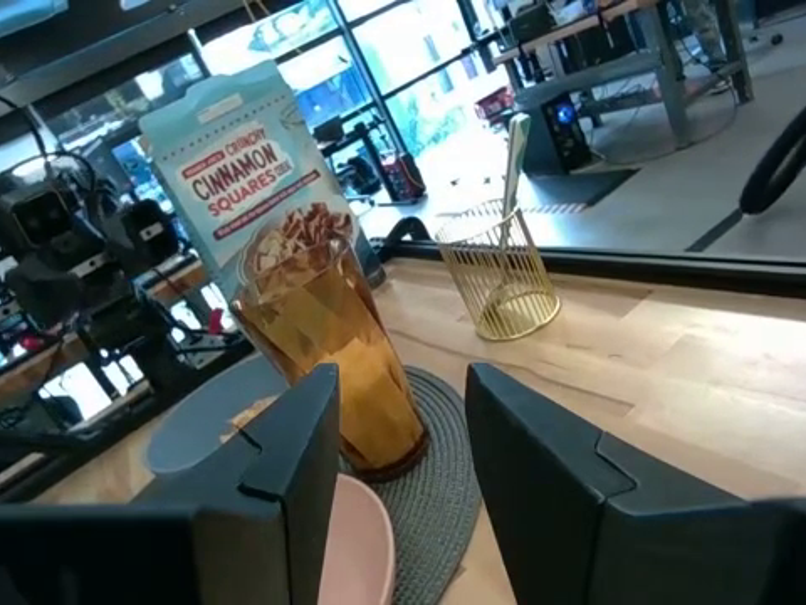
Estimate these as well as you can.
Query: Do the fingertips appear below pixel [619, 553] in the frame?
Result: No.
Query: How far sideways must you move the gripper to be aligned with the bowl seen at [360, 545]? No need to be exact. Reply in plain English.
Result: For the bowl seen at [360, 545]: 1 cm to the left.
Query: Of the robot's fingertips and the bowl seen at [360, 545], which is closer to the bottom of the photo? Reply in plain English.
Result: The bowl seen at [360, 545] is nearer the bottom of the photo than the robot's fingertips.
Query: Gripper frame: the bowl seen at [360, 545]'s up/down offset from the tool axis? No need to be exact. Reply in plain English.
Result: Nudge it 19 cm down.
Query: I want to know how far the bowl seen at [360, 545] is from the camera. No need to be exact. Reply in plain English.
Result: Close to 32 cm.
